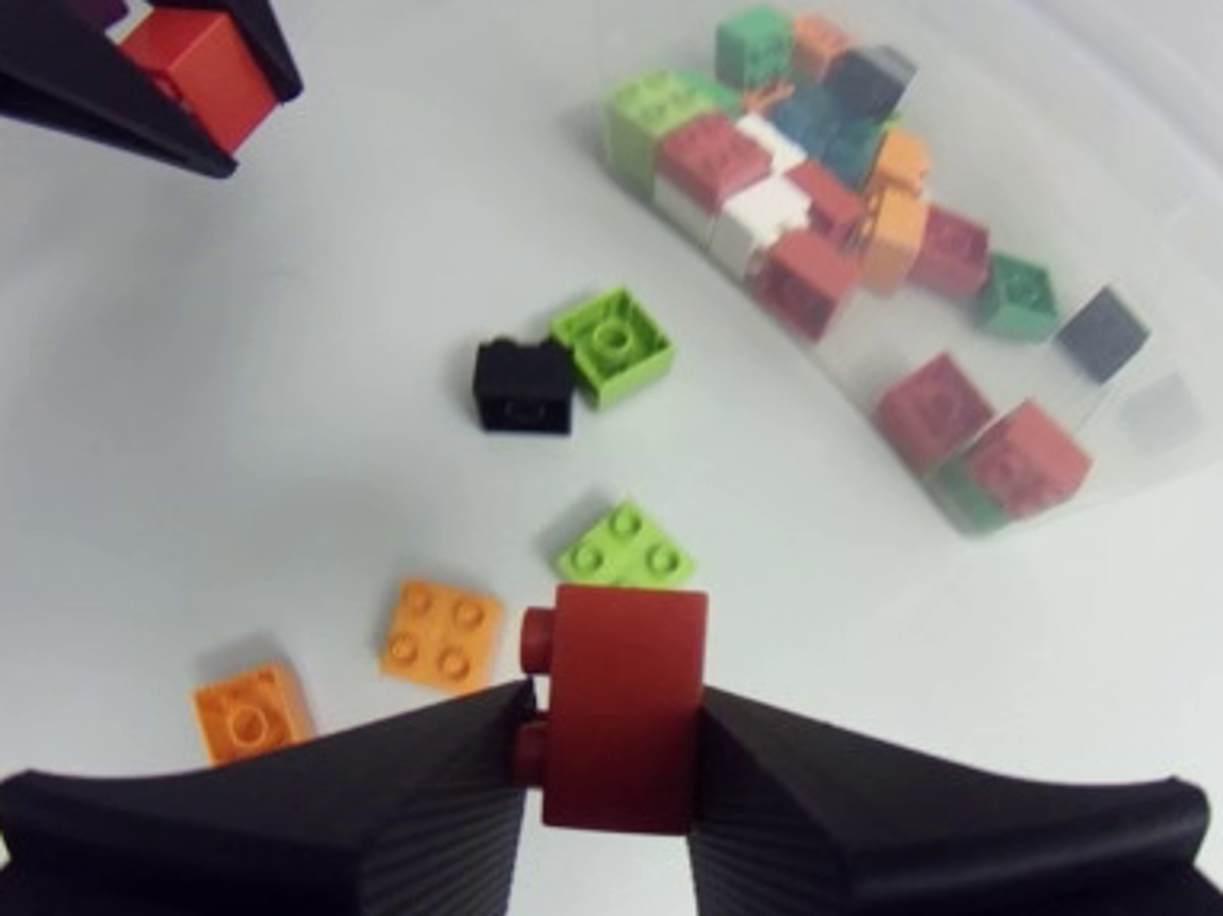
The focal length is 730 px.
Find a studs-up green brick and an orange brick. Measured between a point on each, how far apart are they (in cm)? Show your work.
Studs-up green brick: pixel (624, 553), depth: about 22.0 cm
Orange brick: pixel (445, 620), depth: about 21.0 cm
Difference across the image: about 5.7 cm
Depth difference = 22.0 - 21.0 = 1.0 cm
Distance = sqrt(difference across the image^2 + depth difference^2) = sqrt(5.7^2 + 1.0^2) = 5.8 cm
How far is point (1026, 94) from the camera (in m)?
0.107
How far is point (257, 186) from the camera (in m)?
0.287
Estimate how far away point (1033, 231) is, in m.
0.136
